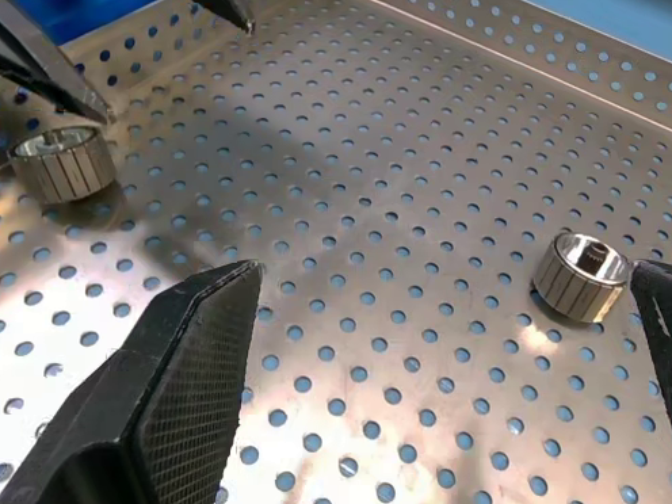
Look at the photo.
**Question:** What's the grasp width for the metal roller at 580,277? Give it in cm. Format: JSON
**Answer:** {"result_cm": 3.3}

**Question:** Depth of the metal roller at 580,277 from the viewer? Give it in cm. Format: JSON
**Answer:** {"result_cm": 21.5}

